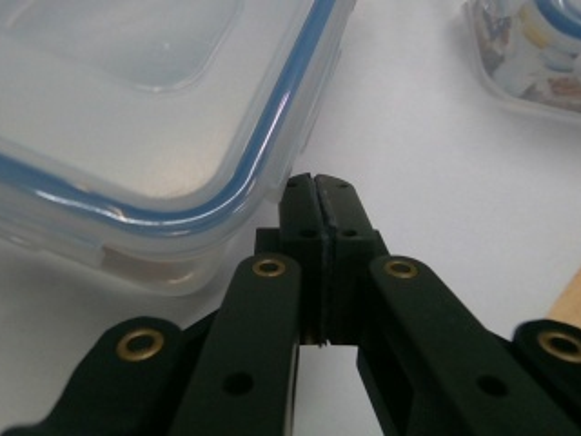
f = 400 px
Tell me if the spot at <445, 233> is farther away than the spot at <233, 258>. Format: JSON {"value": true}
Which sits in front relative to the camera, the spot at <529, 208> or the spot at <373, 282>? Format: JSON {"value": "spot at <373, 282>"}
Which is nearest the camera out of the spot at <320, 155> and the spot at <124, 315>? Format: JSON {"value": "spot at <124, 315>"}
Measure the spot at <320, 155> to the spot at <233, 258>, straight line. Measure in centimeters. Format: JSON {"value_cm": 6.0}
